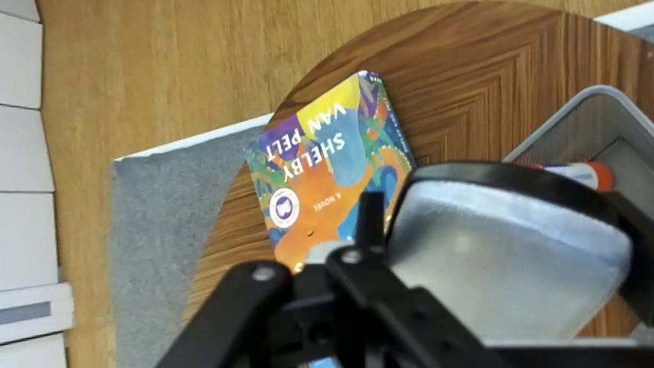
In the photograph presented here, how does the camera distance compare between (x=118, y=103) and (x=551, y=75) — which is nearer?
(x=551, y=75)

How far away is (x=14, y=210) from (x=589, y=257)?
8.330 ft

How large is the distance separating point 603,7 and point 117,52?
176.7 cm

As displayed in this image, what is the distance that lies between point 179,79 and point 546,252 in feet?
6.55

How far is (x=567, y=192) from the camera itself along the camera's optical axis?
131 mm

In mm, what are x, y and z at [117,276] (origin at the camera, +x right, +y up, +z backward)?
(-503, -222, -1406)

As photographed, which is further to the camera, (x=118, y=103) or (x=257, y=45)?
(x=118, y=103)

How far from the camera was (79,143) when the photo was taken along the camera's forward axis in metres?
2.34

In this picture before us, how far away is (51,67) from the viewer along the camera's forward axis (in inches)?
97.01

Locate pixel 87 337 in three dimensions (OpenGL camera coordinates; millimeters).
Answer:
(-917, -590, -2261)

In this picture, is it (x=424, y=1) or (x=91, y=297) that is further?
(x=91, y=297)

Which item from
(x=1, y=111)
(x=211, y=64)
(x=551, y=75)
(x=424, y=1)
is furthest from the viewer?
(x=1, y=111)

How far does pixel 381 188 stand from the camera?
464mm

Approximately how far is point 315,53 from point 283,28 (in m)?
0.15

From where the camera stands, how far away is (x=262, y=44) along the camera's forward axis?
1787 mm

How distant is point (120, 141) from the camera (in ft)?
7.18

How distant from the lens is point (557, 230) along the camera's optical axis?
0.420 feet

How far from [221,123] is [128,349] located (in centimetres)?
79.2

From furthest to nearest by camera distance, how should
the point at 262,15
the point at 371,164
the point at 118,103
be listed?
the point at 118,103
the point at 262,15
the point at 371,164

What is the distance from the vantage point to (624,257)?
0.428 feet

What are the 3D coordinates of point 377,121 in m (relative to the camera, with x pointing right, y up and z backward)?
(0.044, 0.055, -0.475)

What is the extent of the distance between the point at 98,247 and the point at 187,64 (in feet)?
2.67

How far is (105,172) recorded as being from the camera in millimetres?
2229
